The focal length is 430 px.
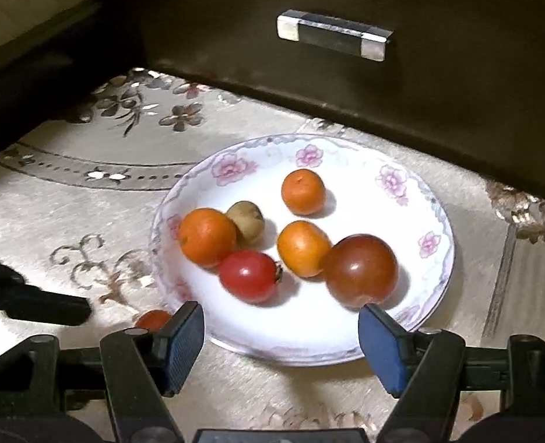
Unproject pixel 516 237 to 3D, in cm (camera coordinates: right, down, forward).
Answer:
(17.8, 1.3, 28.0)

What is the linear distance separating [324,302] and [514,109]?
7.82 inches

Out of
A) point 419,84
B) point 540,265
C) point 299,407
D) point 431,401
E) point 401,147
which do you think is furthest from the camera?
point 401,147

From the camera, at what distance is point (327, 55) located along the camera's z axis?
332mm

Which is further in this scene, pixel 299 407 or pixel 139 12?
pixel 139 12

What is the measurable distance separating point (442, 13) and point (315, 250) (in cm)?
18.8

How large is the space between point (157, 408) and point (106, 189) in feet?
0.94

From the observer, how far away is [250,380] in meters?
0.22

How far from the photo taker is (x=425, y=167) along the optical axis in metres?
0.32

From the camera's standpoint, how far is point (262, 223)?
26.6cm

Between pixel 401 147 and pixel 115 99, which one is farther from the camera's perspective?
pixel 115 99

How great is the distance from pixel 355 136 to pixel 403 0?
0.395ft

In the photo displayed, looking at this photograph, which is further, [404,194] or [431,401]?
[404,194]

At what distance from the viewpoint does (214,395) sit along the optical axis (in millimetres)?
213

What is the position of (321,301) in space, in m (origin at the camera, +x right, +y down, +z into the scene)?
(0.028, 0.046, 0.247)

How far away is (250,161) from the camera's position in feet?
1.01

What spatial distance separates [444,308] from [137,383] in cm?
21.3

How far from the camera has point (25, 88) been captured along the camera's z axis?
0.37 metres

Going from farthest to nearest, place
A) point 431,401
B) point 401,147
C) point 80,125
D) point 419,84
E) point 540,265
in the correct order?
point 80,125, point 401,147, point 419,84, point 540,265, point 431,401

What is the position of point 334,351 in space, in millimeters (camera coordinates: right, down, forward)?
(30, 63, 203)

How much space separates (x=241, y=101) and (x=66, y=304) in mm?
258

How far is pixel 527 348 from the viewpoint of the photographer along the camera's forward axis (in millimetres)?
81

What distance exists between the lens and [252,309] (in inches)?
9.55
